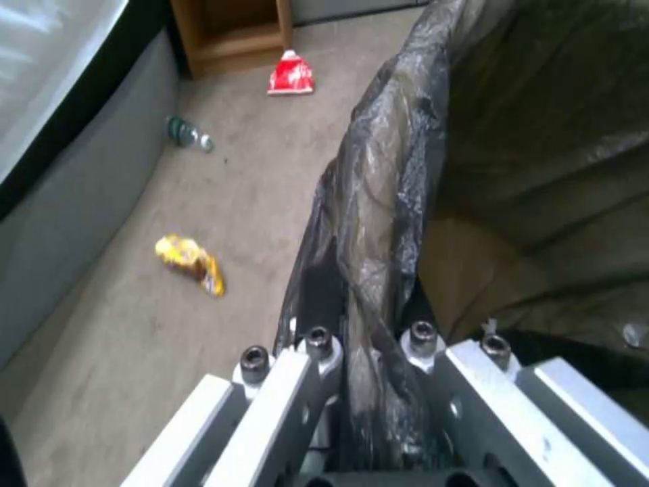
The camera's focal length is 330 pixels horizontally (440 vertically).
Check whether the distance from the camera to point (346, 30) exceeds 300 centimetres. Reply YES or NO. NO
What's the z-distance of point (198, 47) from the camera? ~130.4 centimetres
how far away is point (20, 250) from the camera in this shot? ~63.4 centimetres
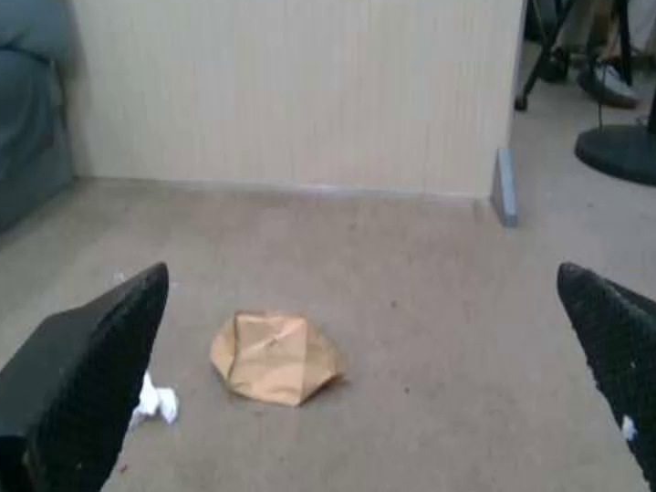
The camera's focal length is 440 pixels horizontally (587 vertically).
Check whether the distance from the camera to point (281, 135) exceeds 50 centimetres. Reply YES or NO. YES
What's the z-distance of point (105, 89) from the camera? ~128.2 centimetres
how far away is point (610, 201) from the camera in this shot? ~112.8 centimetres
